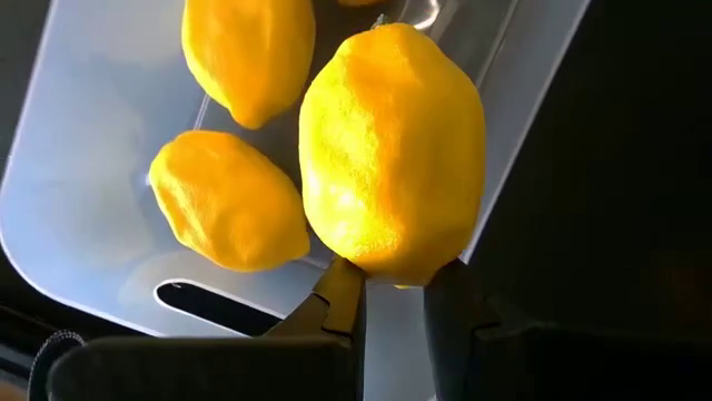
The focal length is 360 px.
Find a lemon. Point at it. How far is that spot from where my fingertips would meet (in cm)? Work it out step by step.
Where the fingertips would meet: pixel (391, 266), depth ≈ 11.0 cm
Lemon: pixel (392, 116), depth ≈ 7.6 cm
Ahead = object depth - fingertip depth = 7.6 - 11.0 = -3.4 cm
Right of the fingertips ≈ -0.3 cm
Down from the fingertips ≈ -3.7 cm
Total distance = √(ahead² + right² + down²) = √((-3.4)² + (-0.3)² + (-3.7)²) = 5.0 cm
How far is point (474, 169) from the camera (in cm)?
8.5
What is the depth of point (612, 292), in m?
0.191
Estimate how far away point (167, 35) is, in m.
0.169
